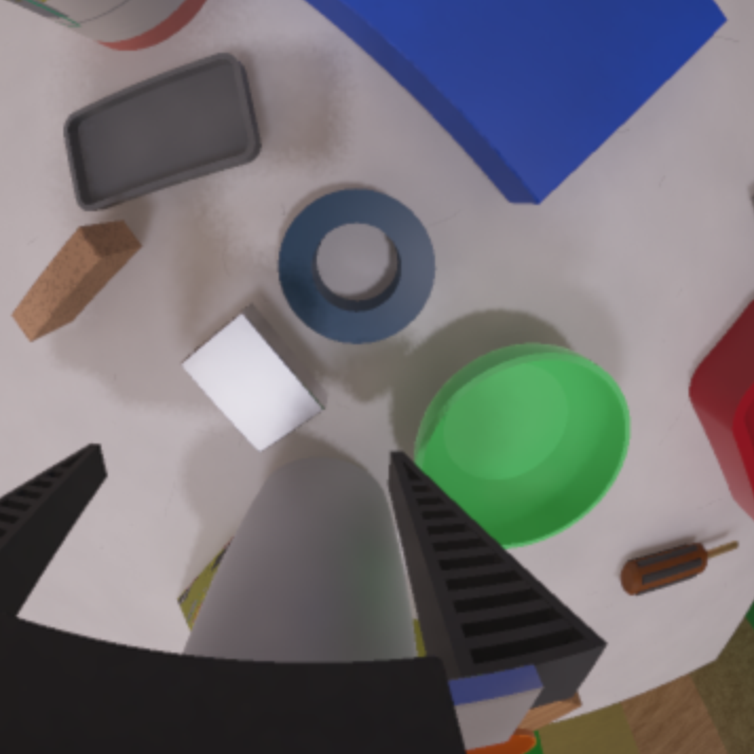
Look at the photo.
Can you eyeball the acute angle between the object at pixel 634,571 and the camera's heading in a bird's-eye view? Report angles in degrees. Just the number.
88
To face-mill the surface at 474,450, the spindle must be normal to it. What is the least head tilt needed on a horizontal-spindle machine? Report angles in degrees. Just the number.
90
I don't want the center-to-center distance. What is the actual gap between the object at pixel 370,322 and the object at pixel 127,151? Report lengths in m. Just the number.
0.03
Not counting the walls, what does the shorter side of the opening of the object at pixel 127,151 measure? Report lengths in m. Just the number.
0.04
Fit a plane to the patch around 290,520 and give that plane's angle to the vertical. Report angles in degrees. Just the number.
4
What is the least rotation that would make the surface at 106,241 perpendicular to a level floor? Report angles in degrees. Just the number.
0
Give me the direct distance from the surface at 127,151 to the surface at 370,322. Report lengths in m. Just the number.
0.12
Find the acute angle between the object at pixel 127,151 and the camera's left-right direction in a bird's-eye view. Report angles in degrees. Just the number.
10
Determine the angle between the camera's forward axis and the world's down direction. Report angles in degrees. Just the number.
23
